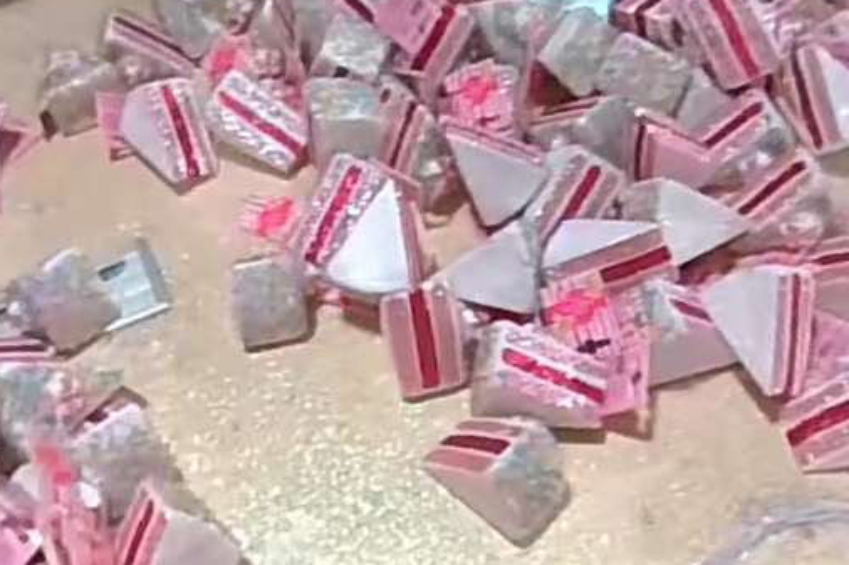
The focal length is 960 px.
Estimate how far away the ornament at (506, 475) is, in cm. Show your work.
Edge pixels: (457, 424), (561, 513)
Actual size ≈ 8.8 cm
Size in pixels = √((561 − 457)² + (513 − 424)²) = 137 px
Depth = focal length × actual size / size in pixels = 960 × 8.8 / 137 = 61.7 cm
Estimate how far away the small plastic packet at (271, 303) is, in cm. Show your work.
Edge pixels: (271, 254), (271, 347)
Actual size ≈ 6.9 cm
Size in pixels = 347 − 254 = 93 px
Depth = focal length × actual size / size in pixels = 960 × 6.9 / 93 = 71.2 cm
